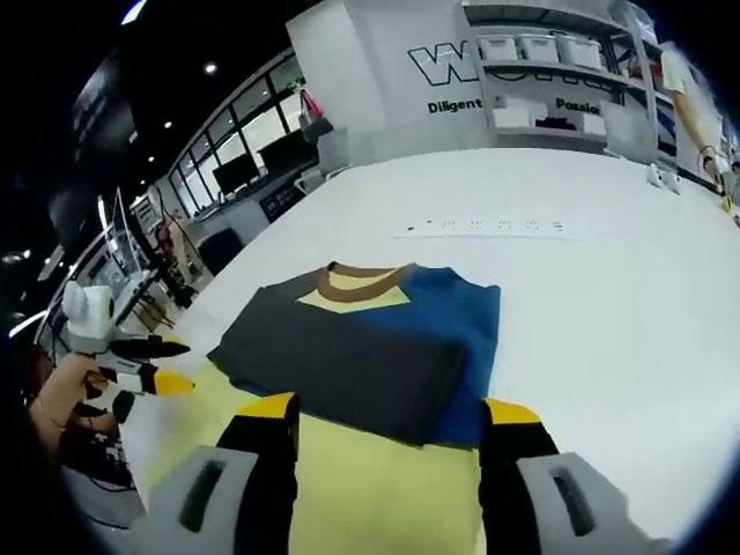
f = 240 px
lens-to-point (486, 143) distance - 1949 mm
point (575, 379) distance to camera - 135 mm
depth reading for point (500, 404) - 93 mm
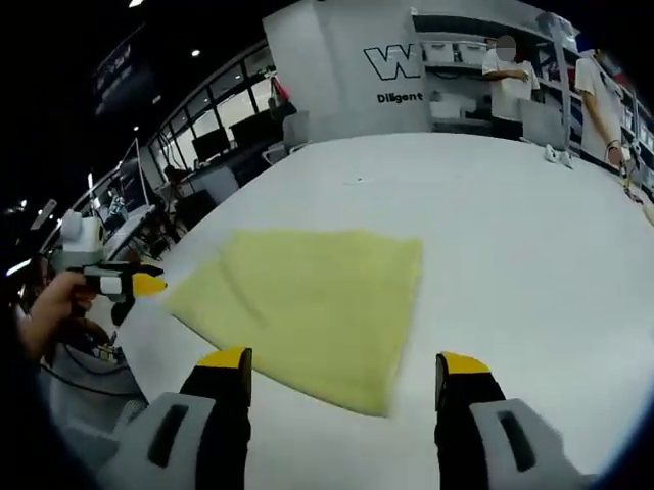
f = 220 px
lens-to-point (213, 128) distance - 3235 mm
point (325, 75) distance to camera - 1801 mm
depth reading for point (302, 144) - 1902 mm
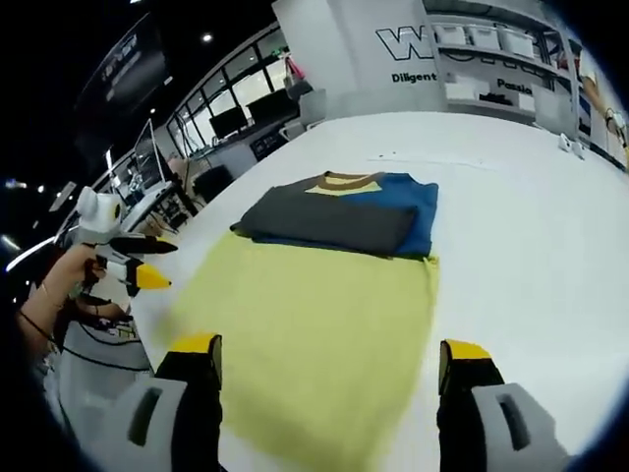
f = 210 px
lens-to-point (350, 339) distance - 171 mm
point (281, 249) distance to camera - 291 mm
depth reading for point (249, 260) - 296 mm
